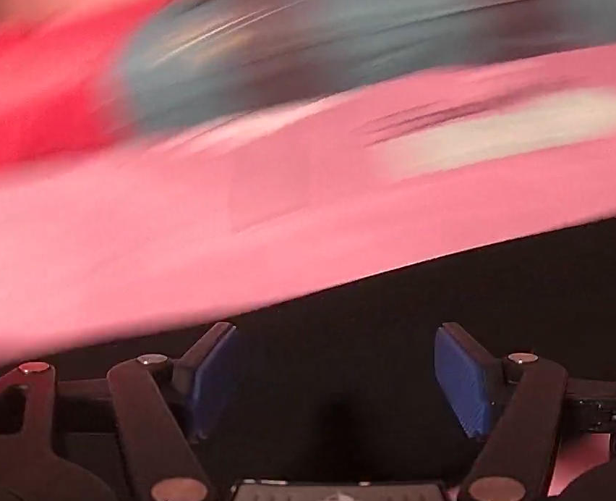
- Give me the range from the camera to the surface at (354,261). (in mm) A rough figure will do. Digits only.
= 259
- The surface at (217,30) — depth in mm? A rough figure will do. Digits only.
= 808
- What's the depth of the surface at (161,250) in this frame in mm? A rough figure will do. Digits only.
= 306
